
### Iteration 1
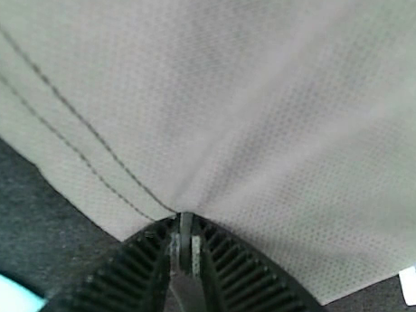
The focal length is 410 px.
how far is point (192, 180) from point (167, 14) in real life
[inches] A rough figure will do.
approx. 2 in
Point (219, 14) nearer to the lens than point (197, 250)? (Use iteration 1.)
yes

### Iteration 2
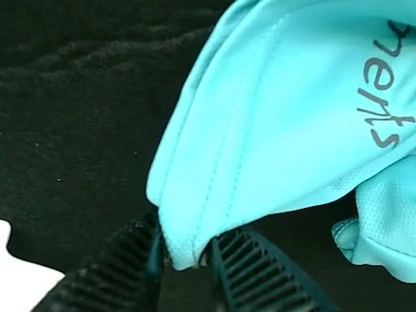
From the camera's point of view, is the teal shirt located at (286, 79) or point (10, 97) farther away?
point (10, 97)
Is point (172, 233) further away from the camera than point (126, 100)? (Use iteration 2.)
no
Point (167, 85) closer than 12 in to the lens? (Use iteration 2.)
yes

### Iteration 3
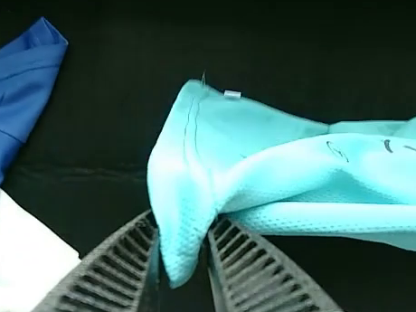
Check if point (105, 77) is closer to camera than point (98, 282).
no
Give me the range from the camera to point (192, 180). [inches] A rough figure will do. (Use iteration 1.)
approx. 5 in
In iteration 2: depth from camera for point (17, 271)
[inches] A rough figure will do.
approx. 8 in
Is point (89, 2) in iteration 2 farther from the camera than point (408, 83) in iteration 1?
yes
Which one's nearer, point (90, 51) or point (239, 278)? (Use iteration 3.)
point (239, 278)
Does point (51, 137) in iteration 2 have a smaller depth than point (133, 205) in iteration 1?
no
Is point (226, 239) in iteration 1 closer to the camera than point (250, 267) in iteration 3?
no
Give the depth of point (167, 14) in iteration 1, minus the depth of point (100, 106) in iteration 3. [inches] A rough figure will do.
-9 in
